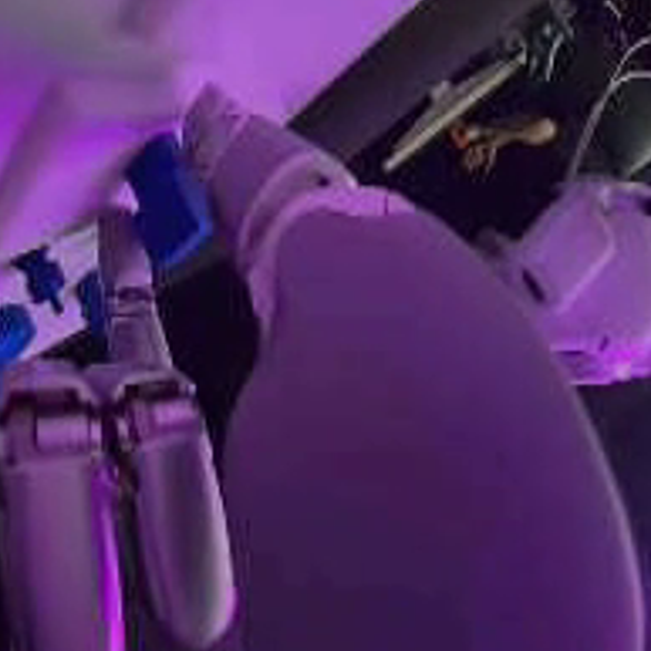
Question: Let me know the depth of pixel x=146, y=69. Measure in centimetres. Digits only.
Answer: 9.3

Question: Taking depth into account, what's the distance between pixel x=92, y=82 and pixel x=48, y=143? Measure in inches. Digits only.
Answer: 0.6

